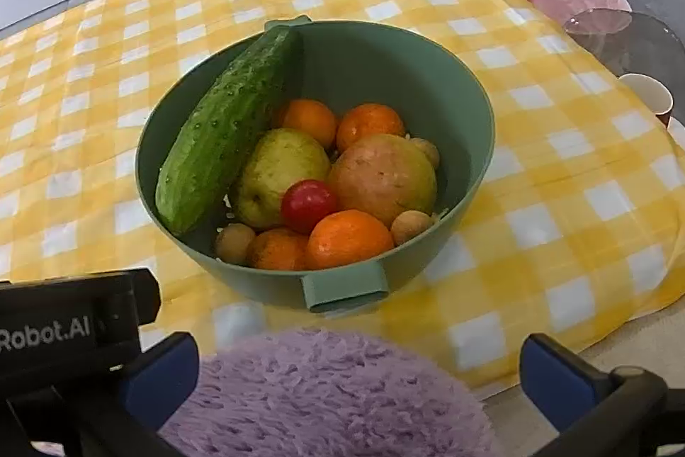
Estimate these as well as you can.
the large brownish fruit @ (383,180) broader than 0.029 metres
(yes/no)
Yes.

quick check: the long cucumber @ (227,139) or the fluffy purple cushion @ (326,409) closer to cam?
The fluffy purple cushion.

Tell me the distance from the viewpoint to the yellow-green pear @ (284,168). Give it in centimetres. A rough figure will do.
26 centimetres.

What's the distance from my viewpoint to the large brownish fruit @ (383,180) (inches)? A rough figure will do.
10 inches.

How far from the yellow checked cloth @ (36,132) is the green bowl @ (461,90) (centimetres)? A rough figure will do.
38 centimetres.

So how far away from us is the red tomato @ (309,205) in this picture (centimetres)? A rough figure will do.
24 centimetres.

